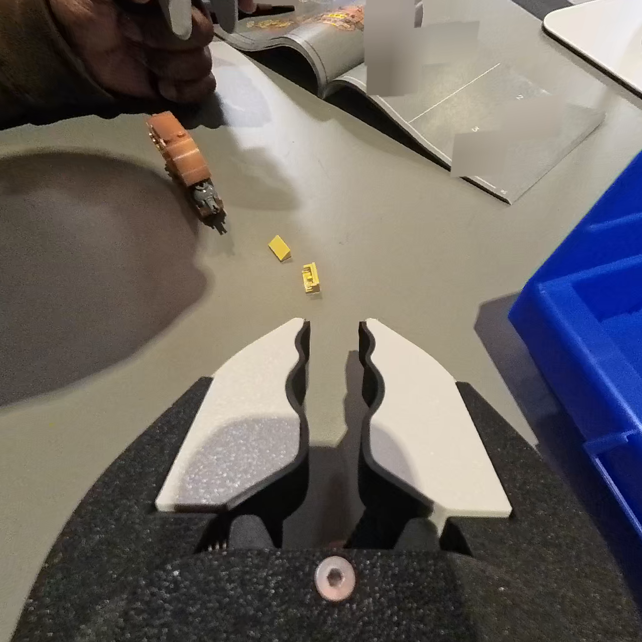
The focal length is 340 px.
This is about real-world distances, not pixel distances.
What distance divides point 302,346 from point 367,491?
5.9cm

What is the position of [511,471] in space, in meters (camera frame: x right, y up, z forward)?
(0.041, -0.032, 0.067)

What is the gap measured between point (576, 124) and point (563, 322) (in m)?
0.226

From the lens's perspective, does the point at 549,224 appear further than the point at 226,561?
Yes

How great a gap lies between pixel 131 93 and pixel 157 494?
349 millimetres

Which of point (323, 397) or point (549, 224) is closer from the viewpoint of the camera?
point (323, 397)

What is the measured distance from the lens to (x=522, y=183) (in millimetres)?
232

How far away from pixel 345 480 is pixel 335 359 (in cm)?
6.1

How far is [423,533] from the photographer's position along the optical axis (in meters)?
0.056

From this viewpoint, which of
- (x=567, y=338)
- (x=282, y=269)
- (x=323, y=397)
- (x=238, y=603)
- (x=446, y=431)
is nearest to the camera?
(x=238, y=603)

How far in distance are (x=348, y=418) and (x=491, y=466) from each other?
98mm

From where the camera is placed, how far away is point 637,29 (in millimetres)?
316

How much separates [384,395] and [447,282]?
0.434 feet

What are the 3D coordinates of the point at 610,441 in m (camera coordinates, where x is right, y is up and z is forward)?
(0.100, -0.042, 0.108)

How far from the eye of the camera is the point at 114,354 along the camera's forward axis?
0.191m

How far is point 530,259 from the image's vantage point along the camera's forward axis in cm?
20.2

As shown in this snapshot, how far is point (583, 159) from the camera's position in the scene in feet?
0.793

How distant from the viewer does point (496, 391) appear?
0.532 ft

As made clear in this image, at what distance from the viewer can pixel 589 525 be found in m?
0.057

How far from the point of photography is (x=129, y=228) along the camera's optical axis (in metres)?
0.242

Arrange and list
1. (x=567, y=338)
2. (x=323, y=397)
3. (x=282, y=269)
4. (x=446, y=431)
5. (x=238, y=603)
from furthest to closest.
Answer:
1. (x=282, y=269)
2. (x=323, y=397)
3. (x=567, y=338)
4. (x=446, y=431)
5. (x=238, y=603)

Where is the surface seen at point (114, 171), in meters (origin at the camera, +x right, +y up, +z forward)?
(-0.156, 0.111, 0.274)

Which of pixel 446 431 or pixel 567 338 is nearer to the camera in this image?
pixel 446 431
